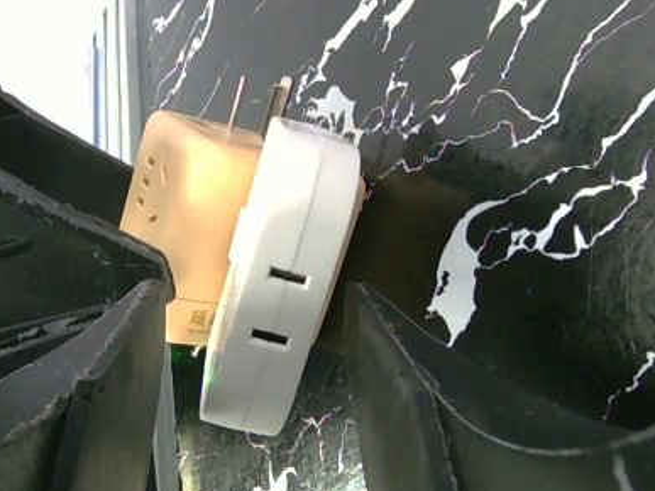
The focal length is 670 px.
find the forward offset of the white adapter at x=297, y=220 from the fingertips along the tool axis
0.2 in
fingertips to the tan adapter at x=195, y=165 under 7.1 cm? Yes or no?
yes
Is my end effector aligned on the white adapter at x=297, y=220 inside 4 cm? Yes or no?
yes
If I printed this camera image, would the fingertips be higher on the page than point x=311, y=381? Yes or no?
yes
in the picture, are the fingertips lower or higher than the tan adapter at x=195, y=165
lower
